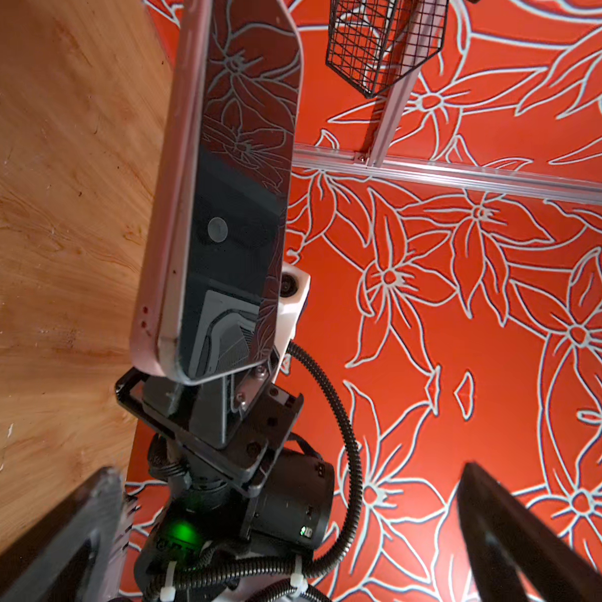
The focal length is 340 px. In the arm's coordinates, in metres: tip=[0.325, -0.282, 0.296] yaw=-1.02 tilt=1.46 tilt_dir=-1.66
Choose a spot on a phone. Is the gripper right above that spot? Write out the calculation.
Phone: pixel (203, 322)
Where the gripper would land: (281, 484)
Gap right in the image ≈ 0.042 m (as if seen from straight overhead; perspective puts the point's pixel left of the landing spot)
Gap up in the image ≈ -0.002 m
Image right, in the arm's axes = (cos(yaw), sin(yaw)) = (cos(-1.02), sin(-1.02)) = (0.523, -0.852)
Image up, in the arm's axes = (-sin(yaw), cos(yaw)) = (0.852, 0.523)
Move = gap right * image right + gap up * image up = 0.042 * (0.523, -0.852) + (-0.002) * (0.852, 0.523) = (0.020, -0.037) m
Target = tip + move = (0.325, -0.282) + (0.020, -0.037) = (0.345, -0.319) m
Length of the move = sqrt(0.020^2 + (-0.037)^2) = 0.042 m
Lined up (within 0.02 m)? 0.042 >= 0.02, so no
